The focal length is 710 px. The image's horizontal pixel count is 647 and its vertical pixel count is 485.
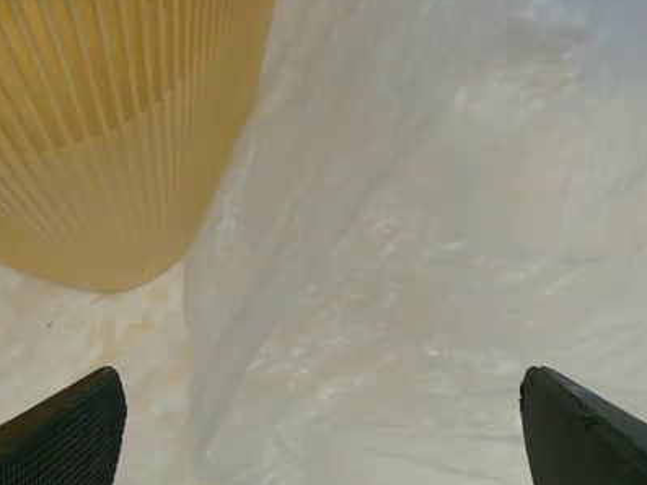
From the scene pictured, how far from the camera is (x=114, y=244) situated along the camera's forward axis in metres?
0.34

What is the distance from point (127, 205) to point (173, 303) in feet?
0.41

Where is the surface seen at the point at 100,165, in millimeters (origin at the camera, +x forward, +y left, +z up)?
(256, 80, 27)

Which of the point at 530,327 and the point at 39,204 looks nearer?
the point at 39,204

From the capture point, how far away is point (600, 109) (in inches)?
19.74

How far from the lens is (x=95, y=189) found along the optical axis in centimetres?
27.3

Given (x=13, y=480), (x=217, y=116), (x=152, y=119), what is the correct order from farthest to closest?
(x=217, y=116) > (x=152, y=119) > (x=13, y=480)

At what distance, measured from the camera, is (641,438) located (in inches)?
4.10

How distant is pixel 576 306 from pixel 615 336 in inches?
1.23

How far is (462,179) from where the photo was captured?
0.47 meters

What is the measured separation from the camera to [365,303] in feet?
1.42

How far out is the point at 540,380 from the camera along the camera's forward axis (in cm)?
13.9

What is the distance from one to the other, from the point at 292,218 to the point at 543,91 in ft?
0.67

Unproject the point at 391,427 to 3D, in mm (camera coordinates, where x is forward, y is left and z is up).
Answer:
(407, -40, -109)

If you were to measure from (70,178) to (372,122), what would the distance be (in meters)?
0.26

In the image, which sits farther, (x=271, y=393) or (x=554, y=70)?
(x=554, y=70)

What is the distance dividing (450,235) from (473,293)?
41 mm

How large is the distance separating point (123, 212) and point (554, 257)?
0.28 meters

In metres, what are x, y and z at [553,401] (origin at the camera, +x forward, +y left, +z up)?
(0.127, -0.042, -0.029)

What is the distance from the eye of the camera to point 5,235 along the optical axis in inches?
12.43

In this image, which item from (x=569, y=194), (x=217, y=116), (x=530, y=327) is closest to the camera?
(x=217, y=116)

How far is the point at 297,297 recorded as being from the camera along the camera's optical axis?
429 millimetres

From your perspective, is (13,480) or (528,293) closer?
(13,480)
